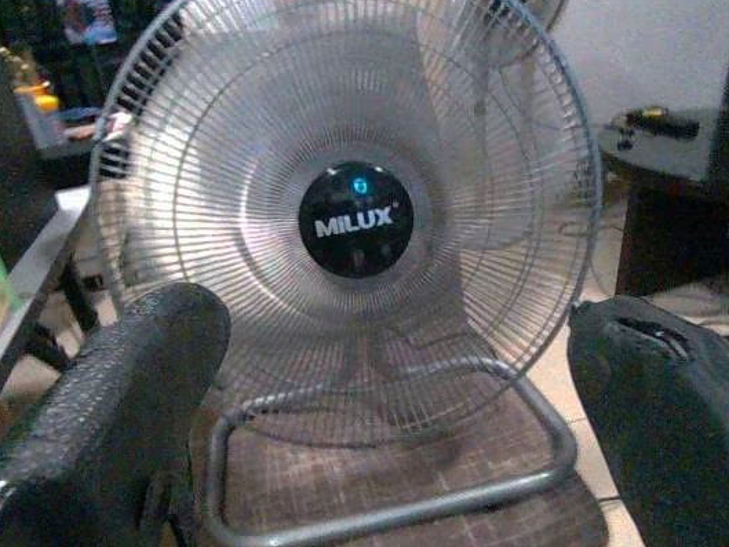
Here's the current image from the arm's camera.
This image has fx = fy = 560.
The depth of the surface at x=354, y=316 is 47 cm.
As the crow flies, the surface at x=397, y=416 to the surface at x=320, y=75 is 33 cm.
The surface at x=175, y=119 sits 43 cm from the camera.
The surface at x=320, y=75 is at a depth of 42 cm.
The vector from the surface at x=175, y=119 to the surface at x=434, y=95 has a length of 20 cm.
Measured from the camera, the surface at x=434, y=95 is 43 cm away.
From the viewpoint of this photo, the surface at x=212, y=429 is 68 cm away.
